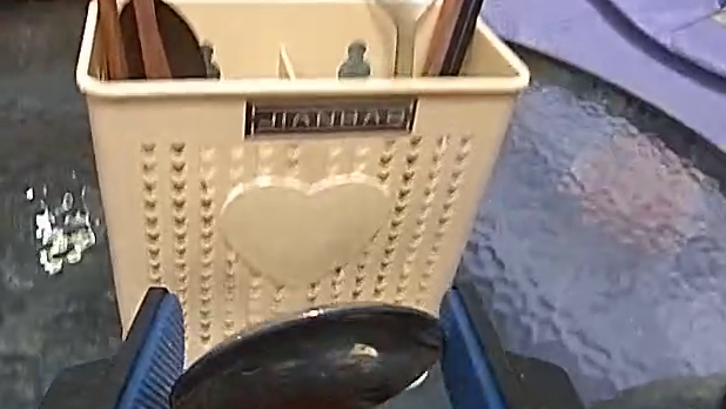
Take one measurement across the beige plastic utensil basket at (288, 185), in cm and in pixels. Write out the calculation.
True size ≈ 13.5 cm
Opposite edges: (102, 189), (511, 114)
Size in pixels = √((511 − 102)² + (189 − 114)²) = 416 px
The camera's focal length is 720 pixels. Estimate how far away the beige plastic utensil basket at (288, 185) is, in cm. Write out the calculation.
Depth = focal length × true size / size in pixels = 720 × 13.5 / 416 = 23.4 cm
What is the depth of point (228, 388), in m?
0.110
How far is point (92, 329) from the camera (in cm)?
31.8
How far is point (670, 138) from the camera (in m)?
0.528
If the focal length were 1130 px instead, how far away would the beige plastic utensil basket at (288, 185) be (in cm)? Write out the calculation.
Depth = focal length × true size / size in pixels = 1130 × 13.5 / 416 = 36.7 cm
